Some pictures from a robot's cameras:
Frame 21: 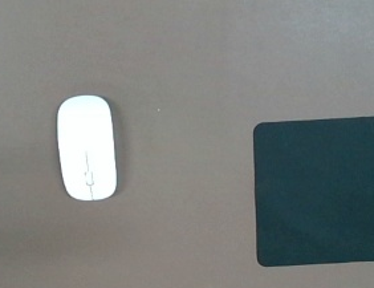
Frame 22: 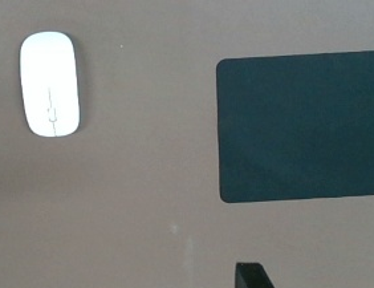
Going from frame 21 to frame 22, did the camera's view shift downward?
yes

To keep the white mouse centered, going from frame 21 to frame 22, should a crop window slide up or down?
up

